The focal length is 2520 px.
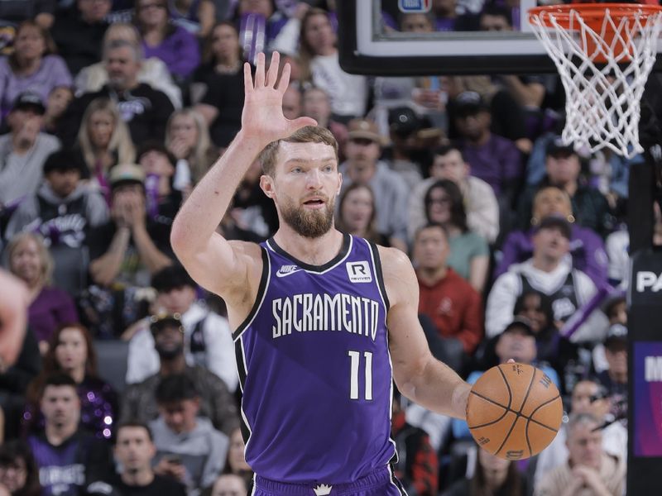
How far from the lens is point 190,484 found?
16578mm

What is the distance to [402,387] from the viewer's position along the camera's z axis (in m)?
10.3

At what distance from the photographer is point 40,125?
22.3 meters

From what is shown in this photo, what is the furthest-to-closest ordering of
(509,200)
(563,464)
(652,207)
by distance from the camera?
(509,200) > (563,464) > (652,207)

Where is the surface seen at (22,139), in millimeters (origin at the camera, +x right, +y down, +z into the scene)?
(-2650, -936, 21672)

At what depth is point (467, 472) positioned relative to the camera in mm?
16469

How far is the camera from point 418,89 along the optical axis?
22641 millimetres

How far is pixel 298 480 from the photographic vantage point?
955 cm

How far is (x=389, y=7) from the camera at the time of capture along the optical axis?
13836 mm

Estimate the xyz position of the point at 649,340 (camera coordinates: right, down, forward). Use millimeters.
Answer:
(1547, 449, 12258)

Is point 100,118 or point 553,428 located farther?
point 100,118

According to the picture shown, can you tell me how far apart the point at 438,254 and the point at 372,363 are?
8.94 metres

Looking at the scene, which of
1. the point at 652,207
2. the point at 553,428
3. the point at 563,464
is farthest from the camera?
the point at 563,464

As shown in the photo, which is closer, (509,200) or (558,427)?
(558,427)

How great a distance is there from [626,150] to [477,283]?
847cm

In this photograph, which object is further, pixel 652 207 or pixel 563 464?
pixel 563 464

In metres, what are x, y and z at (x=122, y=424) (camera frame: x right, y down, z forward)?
(-1.37, 1.16, 16.50)

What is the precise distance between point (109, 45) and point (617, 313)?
661cm

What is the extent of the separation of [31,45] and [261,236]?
4.52 metres

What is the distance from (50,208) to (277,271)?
1058 cm

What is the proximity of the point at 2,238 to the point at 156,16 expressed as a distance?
423cm

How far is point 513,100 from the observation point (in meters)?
22.0

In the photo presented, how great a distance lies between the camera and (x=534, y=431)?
9.30 meters
